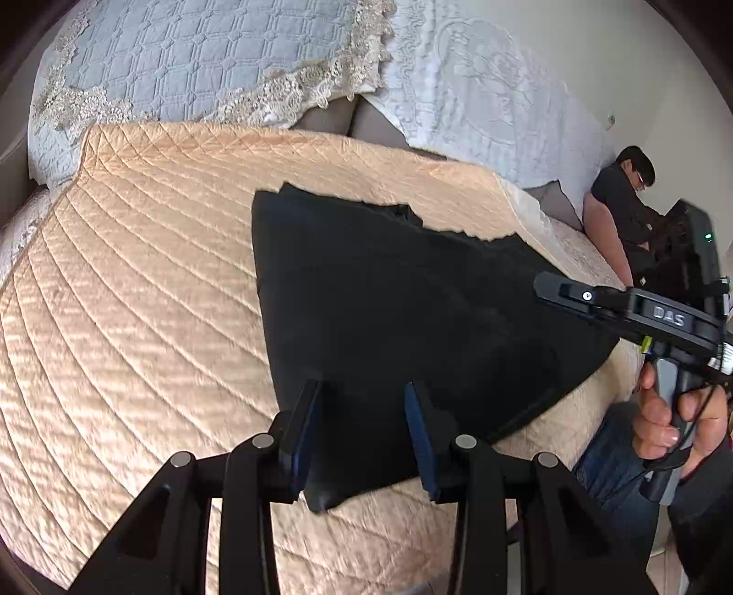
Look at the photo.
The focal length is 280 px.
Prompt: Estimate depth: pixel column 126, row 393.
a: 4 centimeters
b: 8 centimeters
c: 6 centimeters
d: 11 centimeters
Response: d: 11 centimeters

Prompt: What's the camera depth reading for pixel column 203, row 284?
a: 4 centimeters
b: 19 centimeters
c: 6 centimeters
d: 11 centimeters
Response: b: 19 centimeters

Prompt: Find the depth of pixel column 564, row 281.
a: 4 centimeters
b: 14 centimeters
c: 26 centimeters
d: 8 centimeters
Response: b: 14 centimeters

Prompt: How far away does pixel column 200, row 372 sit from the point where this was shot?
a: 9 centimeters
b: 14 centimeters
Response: b: 14 centimeters

